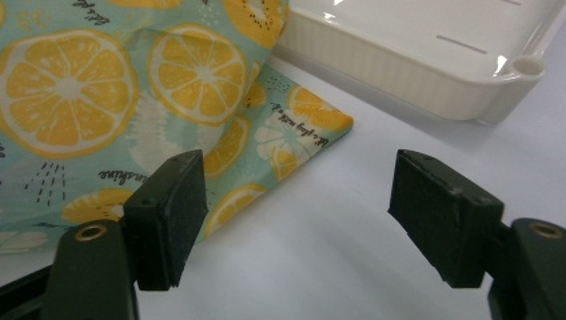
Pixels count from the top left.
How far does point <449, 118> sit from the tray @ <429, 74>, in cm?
3.2 centimeters
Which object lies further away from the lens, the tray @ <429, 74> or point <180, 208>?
the tray @ <429, 74>
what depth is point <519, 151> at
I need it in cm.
16.2 centimeters
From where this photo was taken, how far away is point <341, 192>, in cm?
16.3 centimeters
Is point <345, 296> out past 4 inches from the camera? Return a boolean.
true
